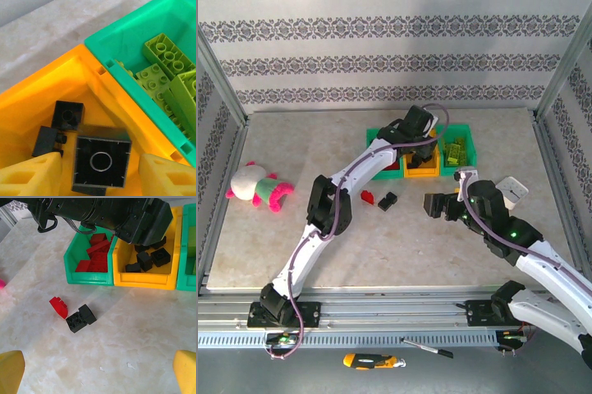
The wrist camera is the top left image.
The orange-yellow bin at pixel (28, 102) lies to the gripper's left.
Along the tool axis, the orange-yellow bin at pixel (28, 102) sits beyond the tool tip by 7 centimetres.
